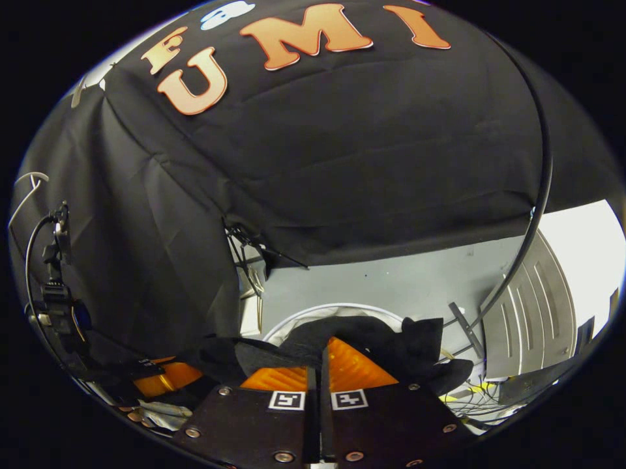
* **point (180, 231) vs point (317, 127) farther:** Point (180, 231).
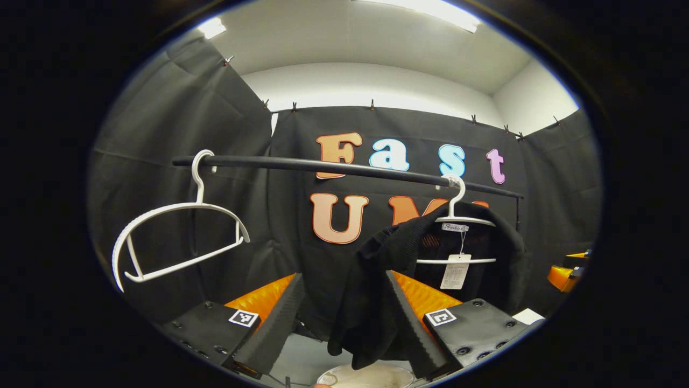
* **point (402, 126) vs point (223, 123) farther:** Point (402, 126).
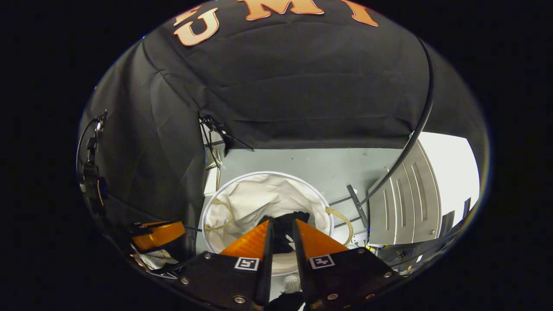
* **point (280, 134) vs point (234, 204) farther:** Point (280, 134).
